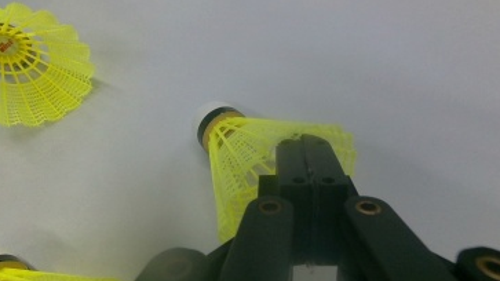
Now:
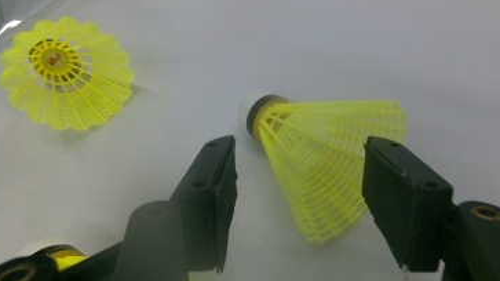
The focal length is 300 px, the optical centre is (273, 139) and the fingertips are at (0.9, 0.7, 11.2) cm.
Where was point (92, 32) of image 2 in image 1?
[48, 21]
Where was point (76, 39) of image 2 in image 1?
[30, 26]
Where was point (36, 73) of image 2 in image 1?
out of view
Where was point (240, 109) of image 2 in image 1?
[194, 118]
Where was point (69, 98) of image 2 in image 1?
[21, 90]
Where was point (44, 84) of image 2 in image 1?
out of view
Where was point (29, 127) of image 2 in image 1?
out of view
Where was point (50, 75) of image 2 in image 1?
out of view
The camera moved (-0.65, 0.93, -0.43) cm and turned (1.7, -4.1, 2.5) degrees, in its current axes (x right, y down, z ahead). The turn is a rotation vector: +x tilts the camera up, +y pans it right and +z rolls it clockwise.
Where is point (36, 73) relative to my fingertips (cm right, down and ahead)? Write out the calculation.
Match in image 1: out of view, so can't triangulate
Depth ≈ 18.8 cm
Right of the camera ≈ -15.0 cm
Down from the camera ≈ -4.2 cm
Offset = (right, down, depth) - fingertips = (-15.0, -4.2, 18.8) - (0.9, 0.7, 11.2) = (-15.9, -4.9, 7.6) cm
Between the fingers? no
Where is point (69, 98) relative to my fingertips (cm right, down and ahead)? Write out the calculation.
Match in image 1: (21, 90)
Lens distortion: small
Without the rotation = (21, 90) rotated by (-1.7, 4.1, -2.5) degrees = (55, 111)
Shift in x = 55 - 69 = -14 px
Pixels from centre = 55 - 273 = -218 px
Depth = (focal length · move right - pixels from centre · move ahead) / shift = (300 · (-0.65) - (-218) · (-0.43)) / (-14) = (-195 - 93.74) / (-14) = -288.74 / (-14) = 20.6 cm
Right of the camera ≈ -14.2 cm
Down from the camera ≈ -2.9 cm
Offset = (right, down, depth) - fingertips = (-14.2, -2.9, 20.6) - (0.9, 0.7, 11.2) = (-15.1, -3.6, 9.4) cm
Between the fingers? no
